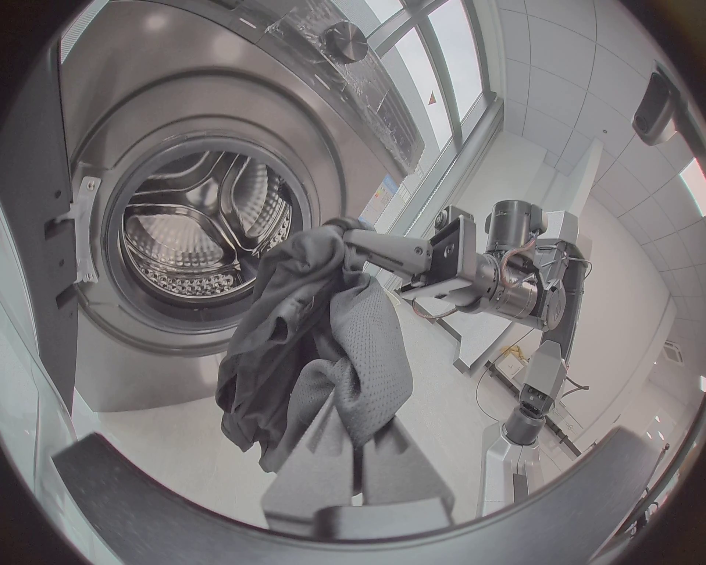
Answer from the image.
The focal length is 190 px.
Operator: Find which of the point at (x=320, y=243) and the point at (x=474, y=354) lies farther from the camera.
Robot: point at (x=474, y=354)
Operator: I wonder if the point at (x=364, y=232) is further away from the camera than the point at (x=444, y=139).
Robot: No
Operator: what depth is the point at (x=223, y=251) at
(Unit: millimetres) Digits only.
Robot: 519
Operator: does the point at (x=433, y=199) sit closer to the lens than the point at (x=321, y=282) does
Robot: No
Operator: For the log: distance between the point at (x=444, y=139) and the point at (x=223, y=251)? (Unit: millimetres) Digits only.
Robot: 2132
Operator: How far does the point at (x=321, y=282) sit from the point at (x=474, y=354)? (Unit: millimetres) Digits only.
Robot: 1952
